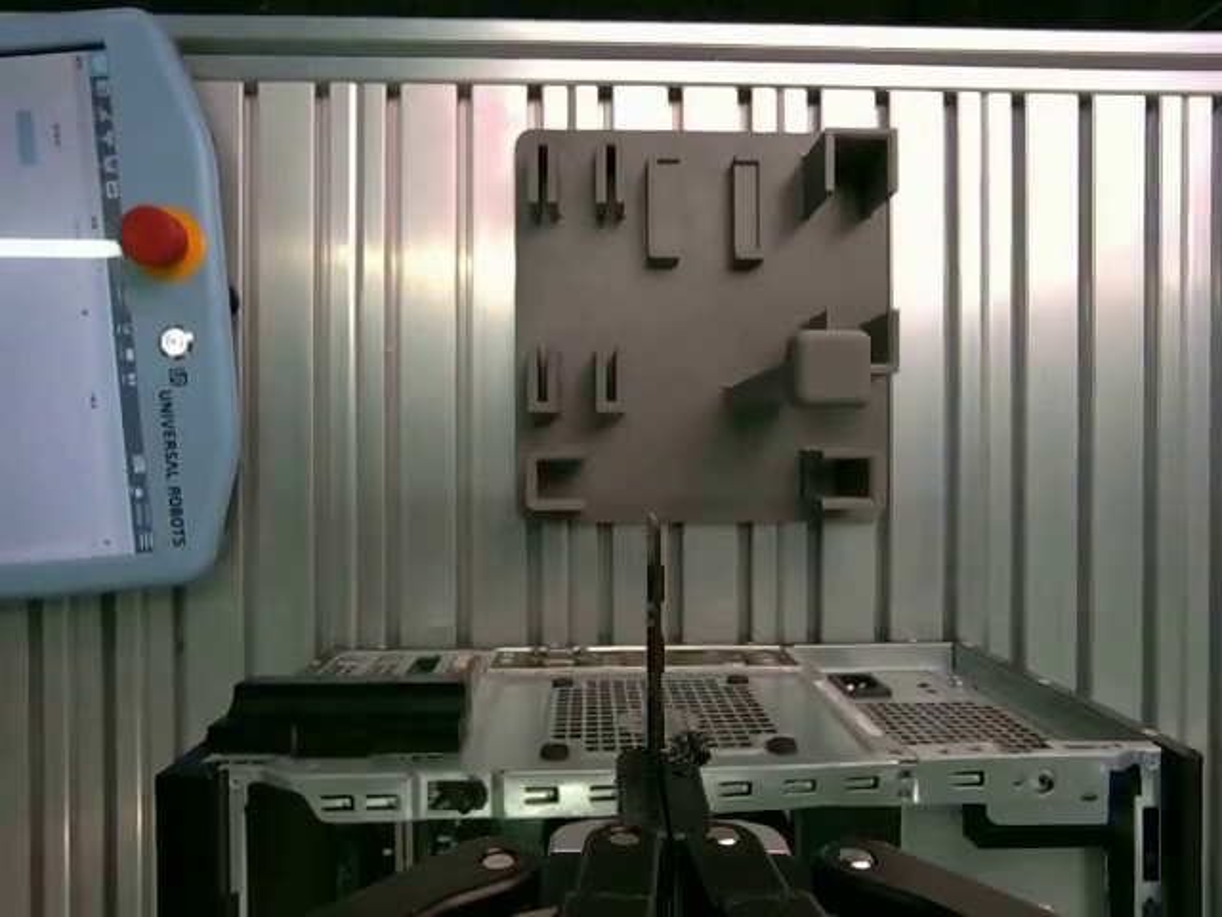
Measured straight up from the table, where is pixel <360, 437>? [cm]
0.0cm.
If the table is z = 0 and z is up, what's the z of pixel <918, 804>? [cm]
16.9cm.
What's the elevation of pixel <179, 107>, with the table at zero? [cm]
3.9cm.
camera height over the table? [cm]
42.5cm.
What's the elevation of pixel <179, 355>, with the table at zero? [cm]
4.0cm.
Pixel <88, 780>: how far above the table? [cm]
0.0cm.
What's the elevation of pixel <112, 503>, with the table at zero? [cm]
3.1cm.
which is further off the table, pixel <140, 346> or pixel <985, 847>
Pixel <985, 847>.
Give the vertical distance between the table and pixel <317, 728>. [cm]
15.1cm.
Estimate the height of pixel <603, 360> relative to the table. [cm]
2.8cm.
